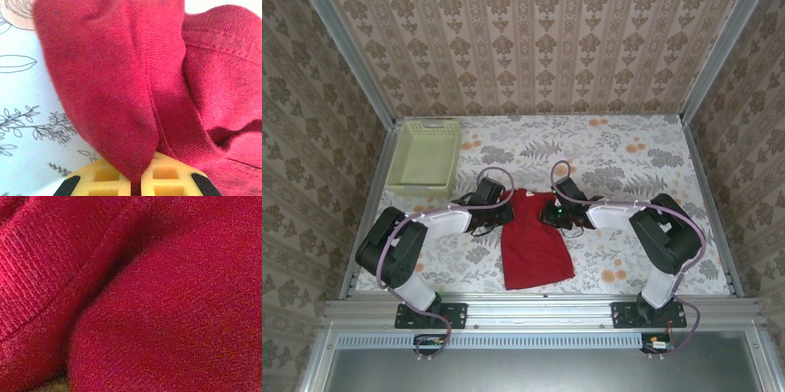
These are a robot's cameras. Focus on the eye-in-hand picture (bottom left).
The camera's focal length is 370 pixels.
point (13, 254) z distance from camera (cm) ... 6.3
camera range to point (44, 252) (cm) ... 6.6
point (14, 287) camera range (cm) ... 6.6
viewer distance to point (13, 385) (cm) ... 7.5
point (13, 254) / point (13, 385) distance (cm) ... 2.8
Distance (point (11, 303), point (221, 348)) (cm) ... 4.0
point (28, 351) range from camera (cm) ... 7.3
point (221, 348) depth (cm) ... 7.4
